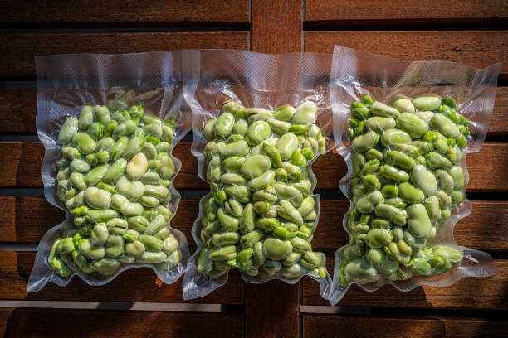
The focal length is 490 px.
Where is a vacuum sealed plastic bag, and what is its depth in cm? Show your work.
Pixel: (407, 167)
Edges: (402, 289), (409, 63)
Size in pixels = √((409 - 402)² + (289 - 63)²) = 226 px
Physical size ≈ 20.6 cm
Depth = focal length × physical size / size in pixels = 490 × 20.6 / 226 = 44.7 cm
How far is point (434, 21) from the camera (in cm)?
52.5
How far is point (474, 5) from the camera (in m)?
0.522
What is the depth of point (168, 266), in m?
0.463
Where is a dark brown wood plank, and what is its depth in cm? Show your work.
Pixel: (424, 295)
Edges: (303, 295), (507, 293)
Size in pixels = √((507 - 303)² + (295 - 293)²) = 204 px
Physical size ≈ 21.0 cm
Depth = focal length × physical size / size in pixels = 490 × 21.0 / 204 = 50.4 cm
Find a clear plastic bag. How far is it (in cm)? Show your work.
Pixel: (412, 85)
Edges: (404, 60), (419, 284)
Size in pixels = √((419 - 404)² + (284 - 60)²) = 225 px
Physical size ≈ 22.0 cm
Depth = focal length × physical size / size in pixels = 490 × 22.0 / 225 = 47.9 cm
